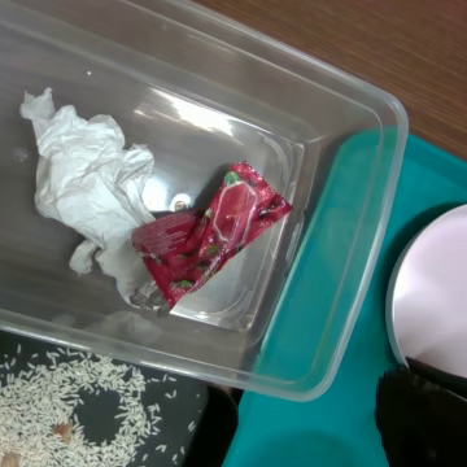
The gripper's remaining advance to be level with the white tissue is 18.0 centimetres.
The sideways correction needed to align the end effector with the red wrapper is 0.9 centimetres right.
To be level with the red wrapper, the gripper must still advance 19.0 centimetres.
